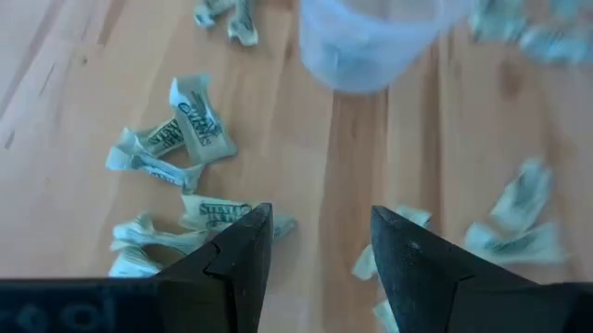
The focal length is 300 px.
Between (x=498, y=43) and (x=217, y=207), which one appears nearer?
(x=217, y=207)

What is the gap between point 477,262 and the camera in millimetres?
66

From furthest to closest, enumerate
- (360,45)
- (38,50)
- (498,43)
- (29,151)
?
(498,43) > (38,50) > (29,151) > (360,45)

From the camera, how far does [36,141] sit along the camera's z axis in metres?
0.198

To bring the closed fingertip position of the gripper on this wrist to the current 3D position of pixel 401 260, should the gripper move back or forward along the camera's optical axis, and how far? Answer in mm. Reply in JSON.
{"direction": "back", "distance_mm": 22}

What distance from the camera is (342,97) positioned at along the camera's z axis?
9.27 inches

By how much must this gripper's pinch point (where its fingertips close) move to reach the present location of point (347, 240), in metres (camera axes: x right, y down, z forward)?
(0.023, 0.028, 0.091)

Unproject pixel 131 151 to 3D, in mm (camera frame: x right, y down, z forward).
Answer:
(-103, -11, 184)

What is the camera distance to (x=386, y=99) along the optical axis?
0.240m

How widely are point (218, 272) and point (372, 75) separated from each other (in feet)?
0.625

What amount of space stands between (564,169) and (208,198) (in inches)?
10.77

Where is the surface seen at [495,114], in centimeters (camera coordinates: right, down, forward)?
(16.3, -4.6, 24.7)

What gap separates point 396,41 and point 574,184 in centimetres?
19.7

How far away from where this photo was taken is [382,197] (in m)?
0.212

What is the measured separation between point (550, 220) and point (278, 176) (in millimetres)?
205

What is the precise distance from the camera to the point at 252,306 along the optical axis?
0.277ft

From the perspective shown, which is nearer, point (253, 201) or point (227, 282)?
point (227, 282)

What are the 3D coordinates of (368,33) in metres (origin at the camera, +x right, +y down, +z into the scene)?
(0.036, -0.071, 0.156)

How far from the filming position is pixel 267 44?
24.4cm

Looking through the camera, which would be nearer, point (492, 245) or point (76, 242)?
point (76, 242)

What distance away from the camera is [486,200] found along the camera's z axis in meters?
0.221

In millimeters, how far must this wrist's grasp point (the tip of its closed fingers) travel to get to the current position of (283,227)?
88

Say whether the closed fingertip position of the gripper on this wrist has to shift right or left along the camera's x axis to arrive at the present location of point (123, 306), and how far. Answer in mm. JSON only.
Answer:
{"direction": "left", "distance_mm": 31}

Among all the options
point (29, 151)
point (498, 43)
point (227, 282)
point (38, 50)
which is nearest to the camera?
point (227, 282)

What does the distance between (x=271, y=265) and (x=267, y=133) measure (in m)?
0.092

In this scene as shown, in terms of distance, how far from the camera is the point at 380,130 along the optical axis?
23.0cm

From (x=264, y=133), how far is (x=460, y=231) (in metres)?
0.156
